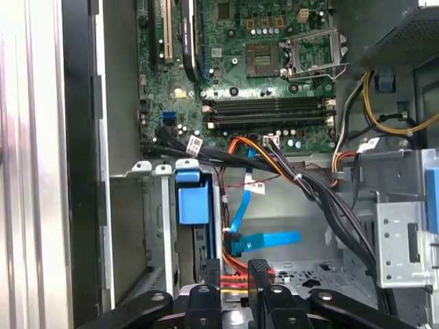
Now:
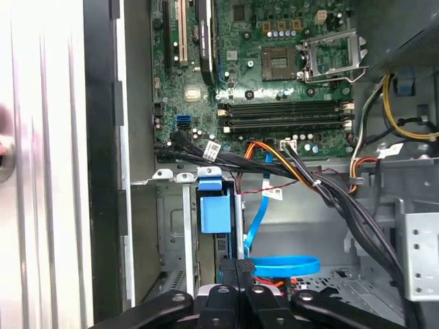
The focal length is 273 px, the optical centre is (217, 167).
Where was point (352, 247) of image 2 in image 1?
[333, 240]
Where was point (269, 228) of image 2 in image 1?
[254, 223]
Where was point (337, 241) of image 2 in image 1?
[319, 235]
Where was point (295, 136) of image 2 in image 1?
[278, 131]
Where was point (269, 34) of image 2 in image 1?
[253, 32]
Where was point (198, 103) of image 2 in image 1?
[183, 99]
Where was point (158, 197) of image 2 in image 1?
[145, 192]
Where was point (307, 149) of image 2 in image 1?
[290, 144]
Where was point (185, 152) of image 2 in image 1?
[169, 147]
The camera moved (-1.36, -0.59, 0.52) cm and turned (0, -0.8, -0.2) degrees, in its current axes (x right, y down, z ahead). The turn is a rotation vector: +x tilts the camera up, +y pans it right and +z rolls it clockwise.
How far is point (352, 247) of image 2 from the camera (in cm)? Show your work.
Match in image 1: (333, 240)
Lens distortion: small
Corrected for the turn = (333, 240) rotated by (0, 0.8, 0.2) degrees = (337, 241)
Parallax in x = 337 - 352 = -15 px
Pixels from centre = 337 - 217 = 120 px
Depth = (focal length · move right - pixels from centre · move ahead) / parallax = (273 · (-1.36) - 120 · 0.52) / (-15) = (-371.28 - 62.4) / (-15) = -433.68 / (-15) = 28.9 cm
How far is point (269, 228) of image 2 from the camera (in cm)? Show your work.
Match in image 1: (254, 223)
Lens distortion: small
Corrected for the turn = (254, 223) rotated by (0, 0.8, 0.2) degrees = (258, 223)
Parallax in x = 258 - 269 = -11 px
Pixels from centre = 258 - 217 = 41 px
Depth = (focal length · move right - pixels from centre · move ahead) / parallax = (273 · (-1.36) - 41 · 0.52) / (-11) = (-371.28 - 21.32) / (-11) = -392.6 / (-11) = 35.7 cm
